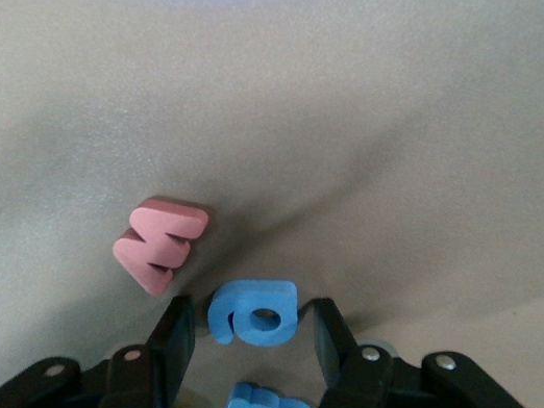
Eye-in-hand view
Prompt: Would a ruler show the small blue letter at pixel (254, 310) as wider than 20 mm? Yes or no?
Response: yes

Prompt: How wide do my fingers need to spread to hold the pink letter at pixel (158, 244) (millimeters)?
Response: ~23 mm

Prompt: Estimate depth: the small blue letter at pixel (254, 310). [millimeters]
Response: ~148 mm

